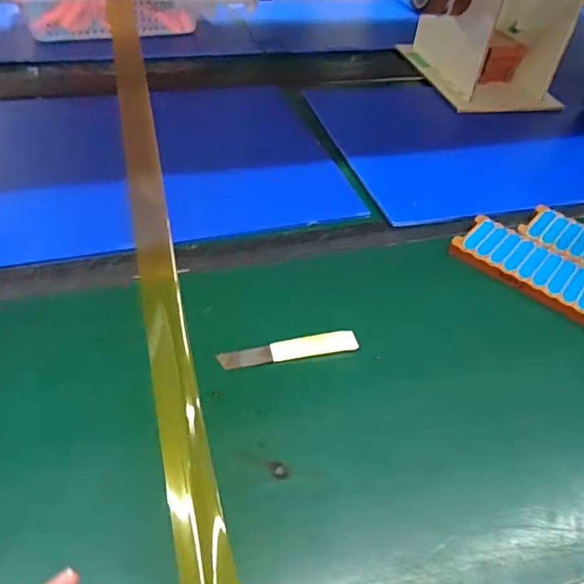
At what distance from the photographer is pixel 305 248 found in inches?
21.94

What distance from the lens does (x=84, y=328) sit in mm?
472

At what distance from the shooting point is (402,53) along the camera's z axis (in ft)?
3.511

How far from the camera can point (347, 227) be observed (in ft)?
1.952

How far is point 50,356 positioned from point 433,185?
0.796 m

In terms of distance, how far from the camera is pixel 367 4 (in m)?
1.374

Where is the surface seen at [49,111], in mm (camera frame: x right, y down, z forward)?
(-378, -281, 797)

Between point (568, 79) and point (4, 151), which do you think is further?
point (568, 79)

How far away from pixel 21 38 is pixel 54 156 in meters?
0.377

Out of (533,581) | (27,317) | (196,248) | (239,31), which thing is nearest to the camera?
(533,581)

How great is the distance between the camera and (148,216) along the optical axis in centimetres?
40.2

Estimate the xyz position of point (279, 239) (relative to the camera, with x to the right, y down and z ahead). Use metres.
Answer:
(-0.014, -0.059, 0.573)

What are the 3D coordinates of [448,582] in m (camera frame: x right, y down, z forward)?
(0.100, 0.186, 0.332)

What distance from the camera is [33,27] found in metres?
0.942

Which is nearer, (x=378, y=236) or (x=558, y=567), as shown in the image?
(x=558, y=567)

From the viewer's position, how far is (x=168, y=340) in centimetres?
33.6

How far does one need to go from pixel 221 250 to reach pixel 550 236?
375mm

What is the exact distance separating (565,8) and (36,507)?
101.5 cm

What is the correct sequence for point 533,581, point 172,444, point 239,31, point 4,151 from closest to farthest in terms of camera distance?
point 172,444
point 533,581
point 4,151
point 239,31

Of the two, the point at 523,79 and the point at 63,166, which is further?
the point at 523,79

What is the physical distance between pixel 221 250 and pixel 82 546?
0.300m

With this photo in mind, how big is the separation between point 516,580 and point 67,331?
1.327ft

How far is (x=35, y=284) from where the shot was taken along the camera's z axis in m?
0.498
